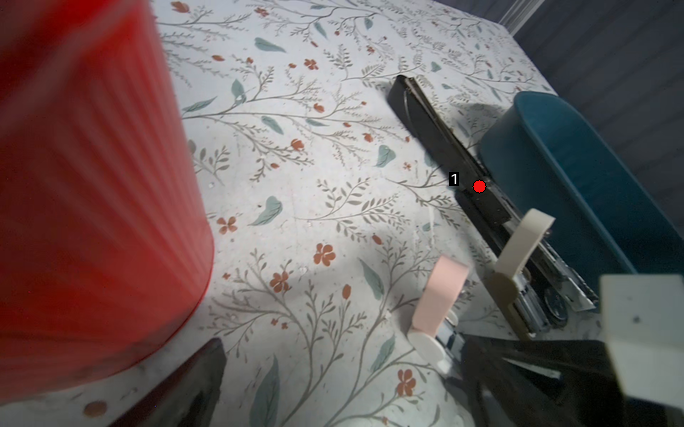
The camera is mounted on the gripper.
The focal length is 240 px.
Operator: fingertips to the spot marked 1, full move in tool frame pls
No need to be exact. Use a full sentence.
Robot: To bring the fingertips to the spot marked 1, the gripper must move 14 centimetres right, 0 centimetres up and 16 centimetres forward.
